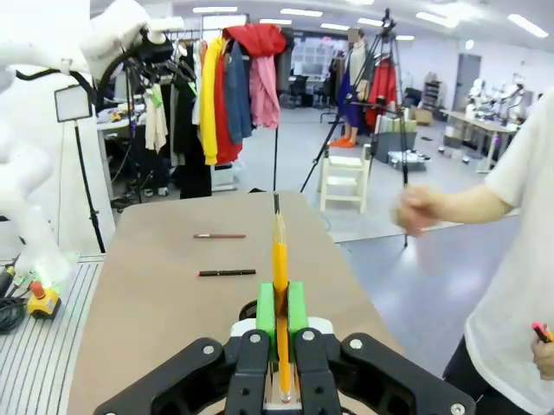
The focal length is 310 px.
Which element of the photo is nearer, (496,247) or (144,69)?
(144,69)

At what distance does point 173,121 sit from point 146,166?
1.394 meters

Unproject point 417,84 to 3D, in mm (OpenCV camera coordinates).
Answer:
(2880, -2701, 5613)

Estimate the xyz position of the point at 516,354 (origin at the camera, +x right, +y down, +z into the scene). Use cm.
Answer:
(42.3, 24.7, 39.9)

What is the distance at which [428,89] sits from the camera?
5.586 meters

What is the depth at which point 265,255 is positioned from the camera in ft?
2.520

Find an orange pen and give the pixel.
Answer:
(280, 259)

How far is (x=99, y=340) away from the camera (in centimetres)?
50.8

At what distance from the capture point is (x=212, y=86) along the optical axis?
1.740m

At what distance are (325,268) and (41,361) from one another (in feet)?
2.472

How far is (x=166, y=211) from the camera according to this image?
0.946 meters

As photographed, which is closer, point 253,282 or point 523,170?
point 523,170

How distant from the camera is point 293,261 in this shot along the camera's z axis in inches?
29.42

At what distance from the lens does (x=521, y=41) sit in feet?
13.219

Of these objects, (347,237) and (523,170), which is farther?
(347,237)

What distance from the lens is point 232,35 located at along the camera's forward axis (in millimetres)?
1734

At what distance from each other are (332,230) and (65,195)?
2.035 metres

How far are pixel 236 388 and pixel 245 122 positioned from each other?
6.530 feet
